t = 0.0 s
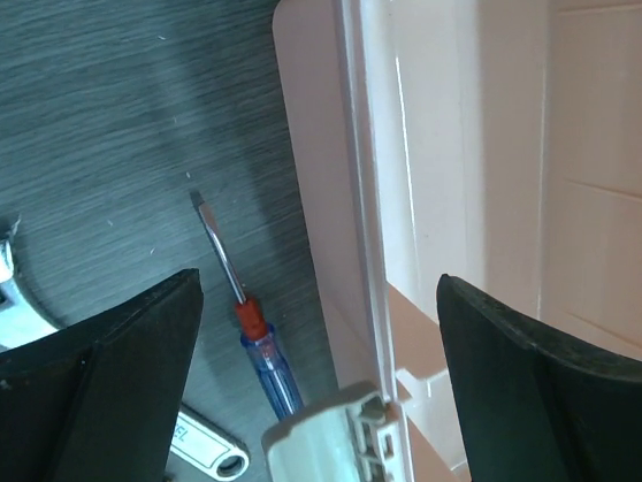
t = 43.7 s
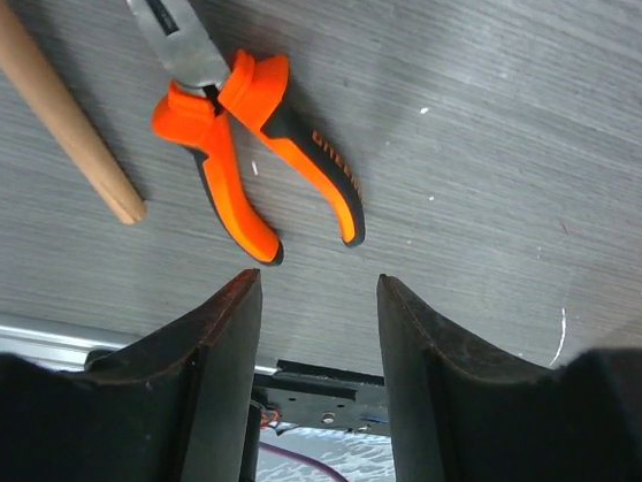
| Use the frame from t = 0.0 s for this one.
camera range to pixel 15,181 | 8 inches |
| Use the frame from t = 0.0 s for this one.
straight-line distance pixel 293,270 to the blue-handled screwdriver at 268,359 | 2 inches |
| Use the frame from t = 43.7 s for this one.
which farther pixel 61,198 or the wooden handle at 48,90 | Pixel 61,198 |
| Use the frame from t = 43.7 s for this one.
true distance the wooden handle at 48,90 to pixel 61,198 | 3 inches |
